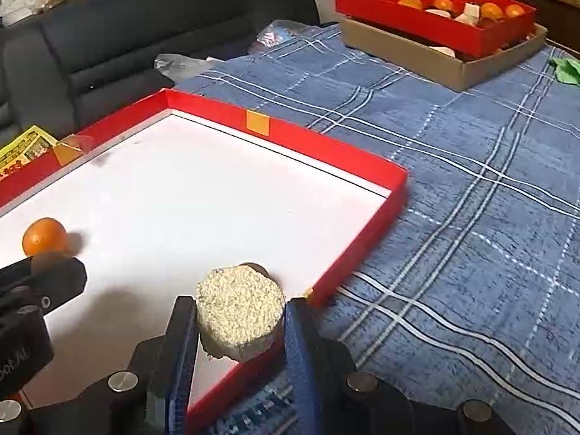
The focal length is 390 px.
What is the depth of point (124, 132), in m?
0.360
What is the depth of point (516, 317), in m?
0.167
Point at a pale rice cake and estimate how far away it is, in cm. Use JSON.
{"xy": [239, 313], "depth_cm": 11.5}
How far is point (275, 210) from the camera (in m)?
0.257
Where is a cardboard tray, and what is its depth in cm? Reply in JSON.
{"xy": [412, 55], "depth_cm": 39.4}
